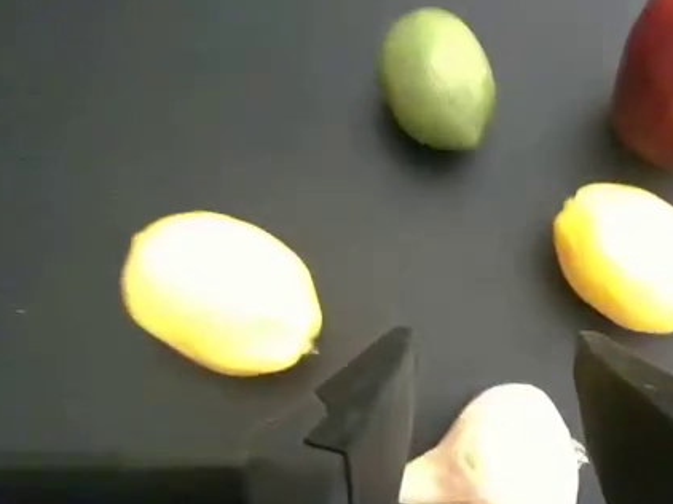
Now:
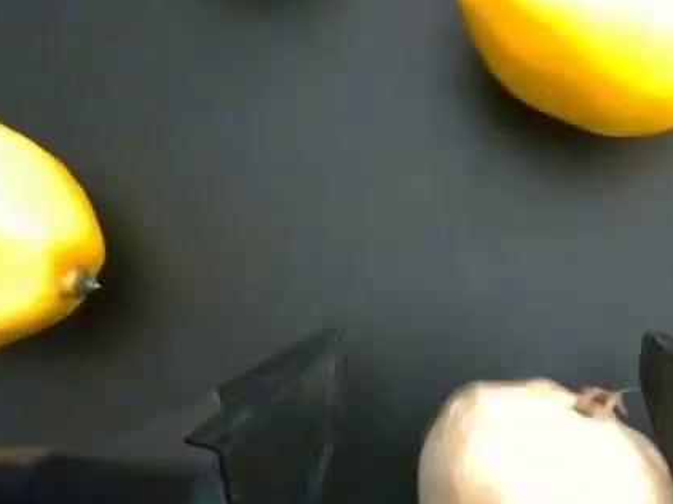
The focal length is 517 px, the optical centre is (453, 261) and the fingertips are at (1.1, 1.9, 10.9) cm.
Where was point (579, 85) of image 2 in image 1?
[615, 298]
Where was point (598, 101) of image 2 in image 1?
[624, 309]
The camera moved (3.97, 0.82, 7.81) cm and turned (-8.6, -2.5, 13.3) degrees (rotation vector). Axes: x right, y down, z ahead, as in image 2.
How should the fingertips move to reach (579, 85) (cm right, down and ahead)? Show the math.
Same point in image 1: (615, 298)
Lens distortion: small
Corrected for the turn = (615, 298) rotated by (8.6, 2.5, -13.3) degrees = (636, 179)
Disparity in y = 179 - 85 = 94 px
Pixels from centre = 179 - 261 = -82 px
Depth = (focal length * move down - pixels from centre * move ahead) / disparity = (517 * 0.82 - (-82) * 7.81) / 94 = (423.94 - (-640.42)) / 94 = 1064.36 / 94 = 11.3 cm
Right of the camera = (x - centre x) * depth / focal length = (579 - 453) * 11.3 / 517 = 2.8 cm
Down from the camera = (y - centre y) * depth / focal length = (85 - 261) * 11.3 / 517 = -3.8 cm
From the fingertips = (right, down, depth) - fingertips = (2.8, -3.8, 11.3) - (1.1, 1.9, 10.9) = (1.7, -5.7, 0.4) cm
Between the fingers? no
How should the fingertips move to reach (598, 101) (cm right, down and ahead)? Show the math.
Same point in image 1: (624, 309)
Lens distortion: small
Corrected for the turn = (624, 309) rotated by (8.6, 2.5, -13.3) degrees = (647, 188)
Disparity in y = 188 - 101 = 87 px
Pixels from centre = 188 - 261 = -73 px
Depth = (focal length * move down - pixels from centre * move ahead) / disparity = (517 * 0.82 - (-73) * 7.81) / 87 = (423.94 - (-570.13)) / 87 = 994.07 / 87 = 11.4 cm
Right of the camera = (x - centre x) * depth / focal length = (598 - 453) * 11.4 / 517 = 3.2 cm
Down from the camera = (y - centre y) * depth / focal length = (101 - 261) * 11.4 / 517 = -3.5 cm
From the fingertips = (right, down, depth) - fingertips = (3.2, -3.5, 11.4) - (1.1, 1.9, 10.9) = (2.1, -5.4, 0.5) cm
Between the fingers? no
